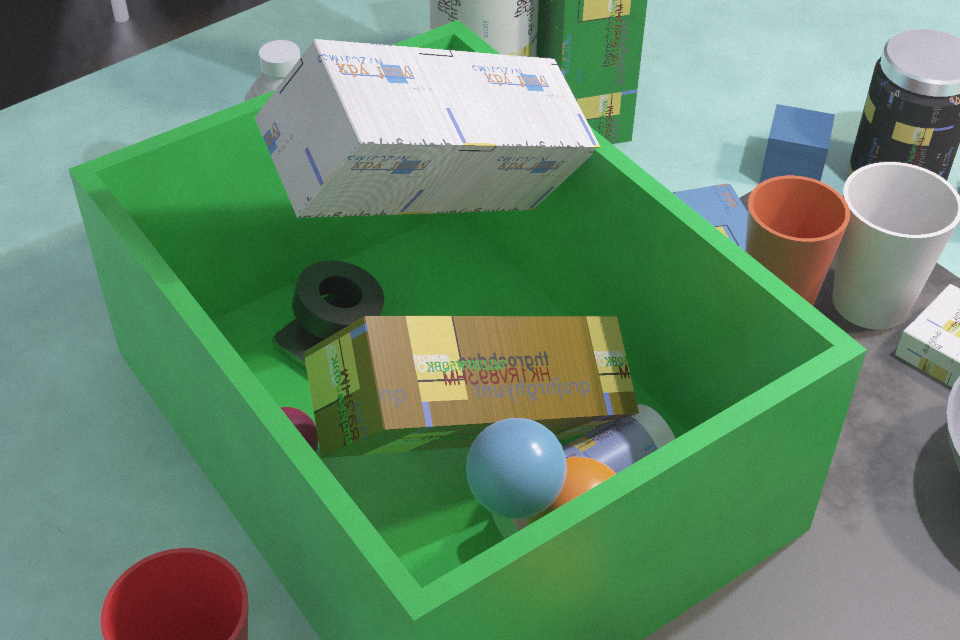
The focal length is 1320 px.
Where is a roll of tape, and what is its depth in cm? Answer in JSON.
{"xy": [336, 283], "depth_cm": 96.4}
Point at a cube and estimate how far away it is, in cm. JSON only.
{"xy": [797, 143], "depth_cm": 105.7}
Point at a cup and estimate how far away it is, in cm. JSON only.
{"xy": [885, 258], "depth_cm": 91.9}
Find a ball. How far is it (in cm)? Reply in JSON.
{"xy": [516, 468], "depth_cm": 71.6}
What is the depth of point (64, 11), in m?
2.655
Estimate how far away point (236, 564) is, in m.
0.832
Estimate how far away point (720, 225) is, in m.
1.058
